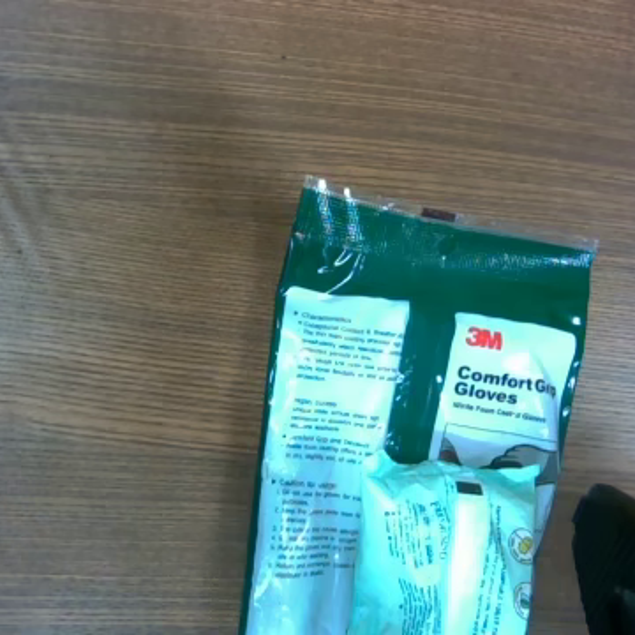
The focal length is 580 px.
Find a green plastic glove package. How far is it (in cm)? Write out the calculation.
Location: (434, 306)
Edge pixels: (266, 404), (563, 441)
Span in the image = √((563 - 266)² + (441 - 404)²) = 299 px
Real span ≈ 12.9 cm
Distance from the camera = focal length × real span / span in the image = 580 × 12.9 / 299 = 25.0 cm
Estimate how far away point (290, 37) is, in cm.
25.4
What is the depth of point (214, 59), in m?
0.249
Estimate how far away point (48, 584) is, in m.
0.231
